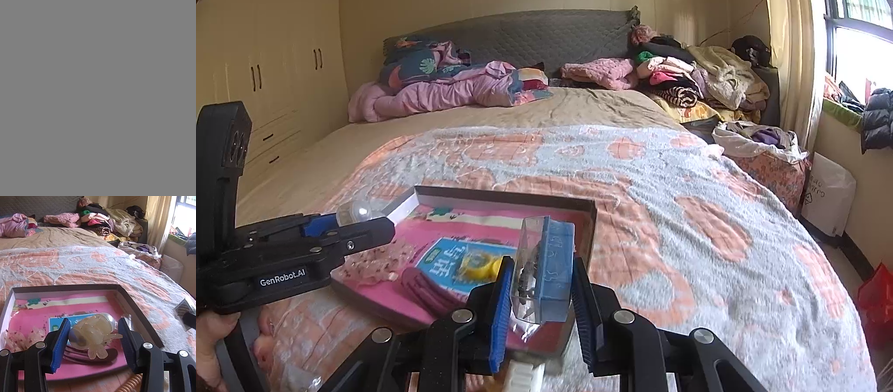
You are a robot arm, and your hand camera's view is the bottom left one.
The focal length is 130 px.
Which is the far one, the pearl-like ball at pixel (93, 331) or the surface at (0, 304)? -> the surface at (0, 304)
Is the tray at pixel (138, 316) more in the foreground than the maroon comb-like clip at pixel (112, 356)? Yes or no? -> no
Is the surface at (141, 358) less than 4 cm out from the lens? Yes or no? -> no
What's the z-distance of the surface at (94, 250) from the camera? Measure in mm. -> around 695 mm
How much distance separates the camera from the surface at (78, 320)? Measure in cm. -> around 27 cm
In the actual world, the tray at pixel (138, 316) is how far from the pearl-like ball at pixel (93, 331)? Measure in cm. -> around 22 cm
